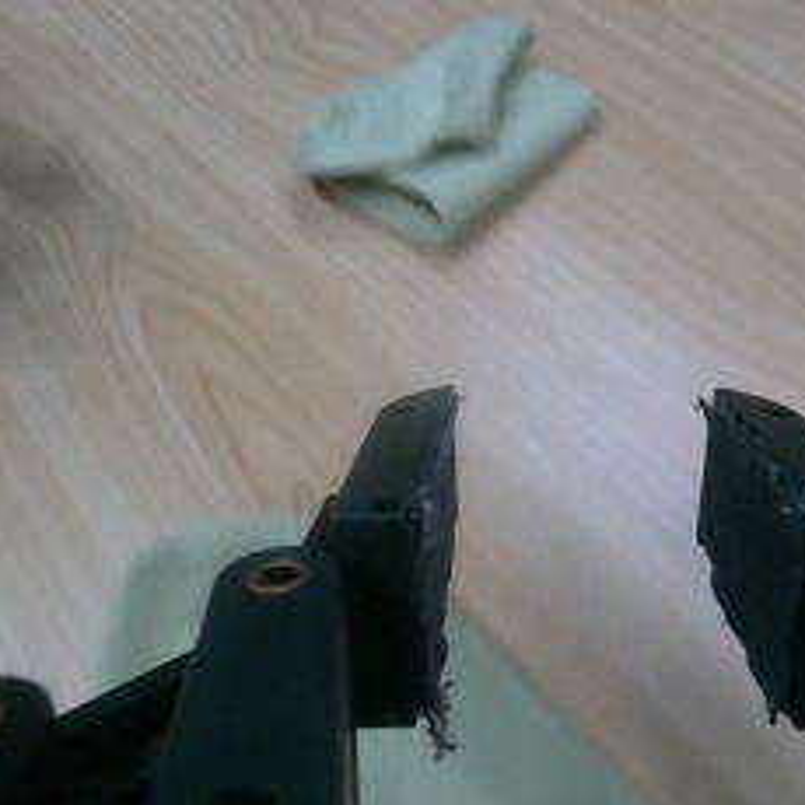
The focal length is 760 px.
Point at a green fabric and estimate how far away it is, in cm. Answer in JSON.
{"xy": [428, 145], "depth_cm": 22.9}
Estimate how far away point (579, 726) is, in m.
0.159
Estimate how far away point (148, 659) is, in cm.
17.3
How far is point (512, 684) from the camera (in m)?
0.165
